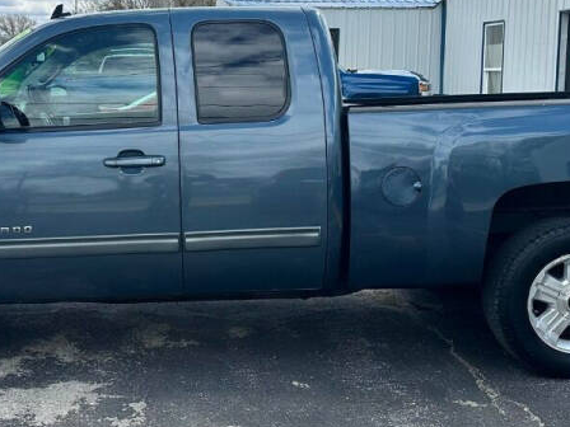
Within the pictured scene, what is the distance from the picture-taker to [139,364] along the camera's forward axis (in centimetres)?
482

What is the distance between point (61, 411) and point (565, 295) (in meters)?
2.54

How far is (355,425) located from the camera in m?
4.11

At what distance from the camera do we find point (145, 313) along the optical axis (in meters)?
5.79

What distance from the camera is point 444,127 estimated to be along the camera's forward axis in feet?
14.5

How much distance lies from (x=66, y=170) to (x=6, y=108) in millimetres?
416

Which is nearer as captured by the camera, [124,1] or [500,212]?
[500,212]

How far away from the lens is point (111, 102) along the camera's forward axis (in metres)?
4.33

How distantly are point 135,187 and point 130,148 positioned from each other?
19 cm

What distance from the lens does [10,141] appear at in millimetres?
4180

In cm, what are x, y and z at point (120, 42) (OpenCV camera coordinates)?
(-82, -86, 438)

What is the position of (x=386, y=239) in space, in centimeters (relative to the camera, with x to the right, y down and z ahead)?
(49, 13, 447)

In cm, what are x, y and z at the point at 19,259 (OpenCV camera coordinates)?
(-128, 23, 424)

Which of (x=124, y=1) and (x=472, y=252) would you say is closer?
(x=472, y=252)

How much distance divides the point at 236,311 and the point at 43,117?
2.13 metres

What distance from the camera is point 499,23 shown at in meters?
14.2

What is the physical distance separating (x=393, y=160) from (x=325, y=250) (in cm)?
55

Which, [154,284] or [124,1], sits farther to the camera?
[124,1]

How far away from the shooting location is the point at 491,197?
14.7 ft

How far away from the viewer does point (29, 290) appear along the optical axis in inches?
171

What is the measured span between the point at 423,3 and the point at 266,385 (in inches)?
671
